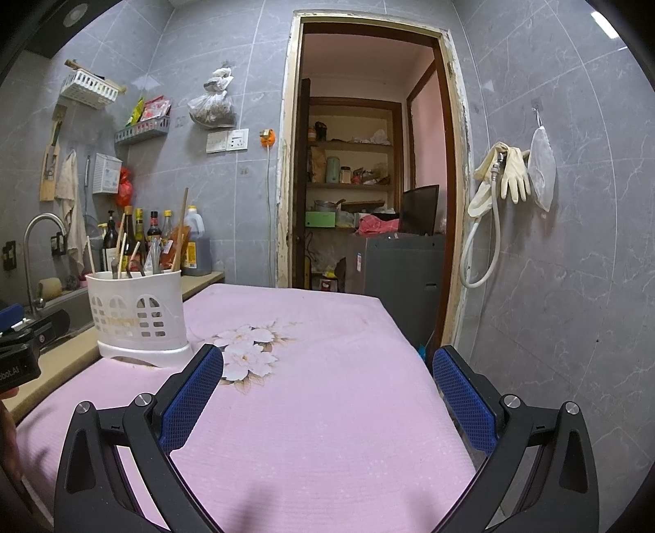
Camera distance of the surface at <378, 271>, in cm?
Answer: Roughly 127.3 centimeters.
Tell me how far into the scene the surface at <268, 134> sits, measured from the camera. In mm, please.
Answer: Approximately 789 millimeters.
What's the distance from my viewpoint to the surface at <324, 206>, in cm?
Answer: It's 204.3 centimeters away.
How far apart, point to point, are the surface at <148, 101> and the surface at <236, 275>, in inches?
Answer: Looks like 36.6 inches.
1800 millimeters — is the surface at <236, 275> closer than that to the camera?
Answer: yes
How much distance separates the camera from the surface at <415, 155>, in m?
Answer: 1.771 meters.
